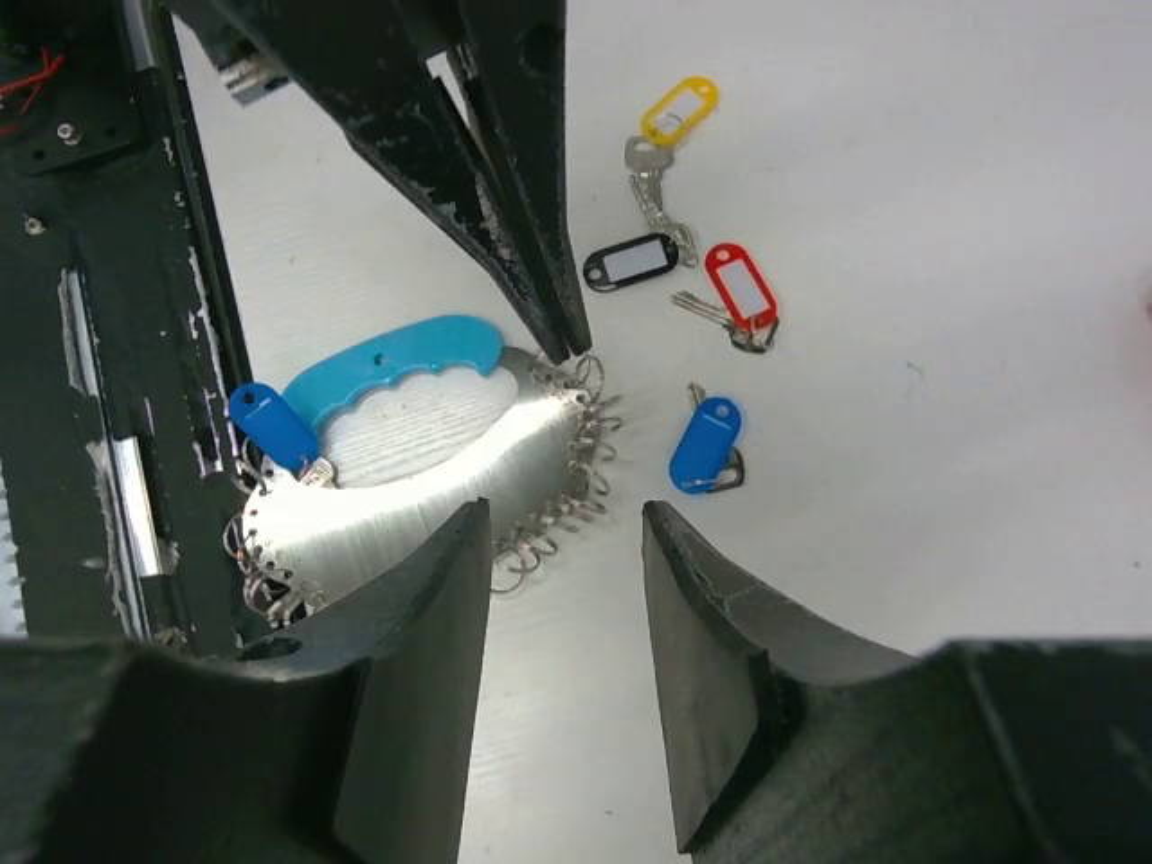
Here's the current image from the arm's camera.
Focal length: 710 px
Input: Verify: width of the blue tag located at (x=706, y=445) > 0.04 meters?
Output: No
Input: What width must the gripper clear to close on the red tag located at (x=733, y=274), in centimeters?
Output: 2.2 centimeters
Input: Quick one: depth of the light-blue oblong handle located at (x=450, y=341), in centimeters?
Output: 34.1 centimeters
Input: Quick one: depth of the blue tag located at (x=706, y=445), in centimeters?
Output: 32.0 centimeters
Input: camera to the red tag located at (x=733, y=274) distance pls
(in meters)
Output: 0.341 meters
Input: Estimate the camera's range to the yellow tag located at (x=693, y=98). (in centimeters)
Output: 36.5 centimeters
